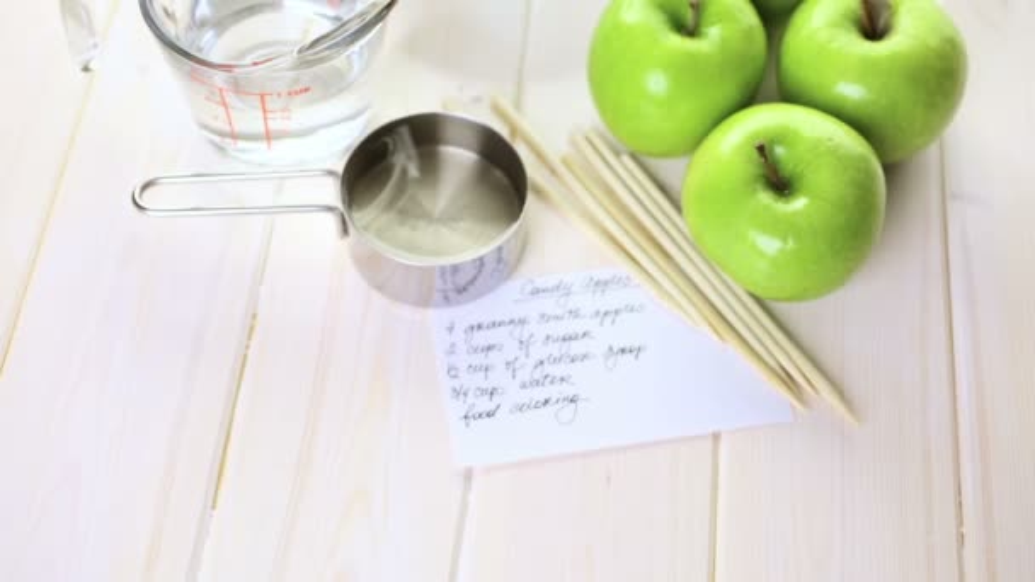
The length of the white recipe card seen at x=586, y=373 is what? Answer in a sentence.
It comes to about 14.4 centimeters.
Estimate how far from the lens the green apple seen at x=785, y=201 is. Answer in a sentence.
It's roughly 67.3 centimeters from the lens.
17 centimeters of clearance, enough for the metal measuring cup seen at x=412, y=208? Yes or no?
yes
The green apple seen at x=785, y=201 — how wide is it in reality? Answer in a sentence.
I'd say 8.0 centimeters.
